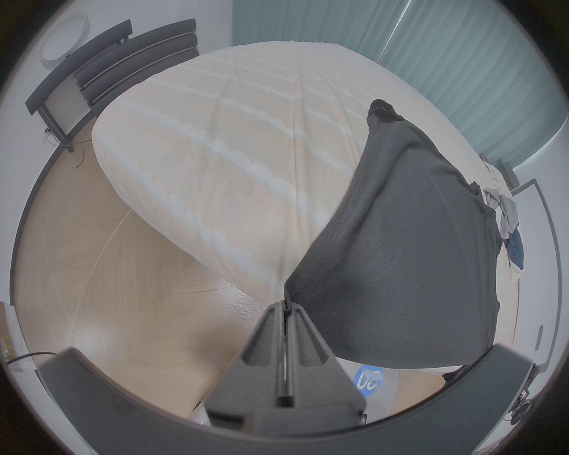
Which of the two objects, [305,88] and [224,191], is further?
[305,88]

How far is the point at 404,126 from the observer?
7.88 inches

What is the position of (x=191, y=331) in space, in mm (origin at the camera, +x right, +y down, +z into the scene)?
(-315, 360, 416)

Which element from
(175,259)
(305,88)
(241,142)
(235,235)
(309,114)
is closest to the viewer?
(235,235)

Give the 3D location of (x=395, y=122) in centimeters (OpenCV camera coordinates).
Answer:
(20.2, -19.0, 20.4)

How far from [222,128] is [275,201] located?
11.5 cm

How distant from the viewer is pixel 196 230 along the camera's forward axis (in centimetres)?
12.6

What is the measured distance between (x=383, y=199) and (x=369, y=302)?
119 mm

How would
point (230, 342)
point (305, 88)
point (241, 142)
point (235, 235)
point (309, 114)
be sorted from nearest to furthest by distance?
point (235, 235) < point (241, 142) < point (309, 114) < point (305, 88) < point (230, 342)

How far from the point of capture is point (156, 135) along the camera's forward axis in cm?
13.9

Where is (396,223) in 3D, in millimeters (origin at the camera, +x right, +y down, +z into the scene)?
(138, -5, 161)

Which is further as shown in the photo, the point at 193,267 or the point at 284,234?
the point at 193,267

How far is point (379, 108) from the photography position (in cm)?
20.3

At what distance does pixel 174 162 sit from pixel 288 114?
0.15m

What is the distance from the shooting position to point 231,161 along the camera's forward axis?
14.2 cm

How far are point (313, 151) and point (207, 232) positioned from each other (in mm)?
141

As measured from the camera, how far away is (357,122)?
209 millimetres

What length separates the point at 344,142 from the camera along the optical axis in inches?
7.18

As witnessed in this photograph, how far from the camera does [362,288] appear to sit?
13.7 centimetres

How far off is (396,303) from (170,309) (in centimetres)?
62.9

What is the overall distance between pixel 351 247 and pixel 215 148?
17.4 centimetres

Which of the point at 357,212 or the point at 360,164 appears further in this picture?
the point at 360,164

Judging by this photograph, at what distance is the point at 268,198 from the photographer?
13.7cm
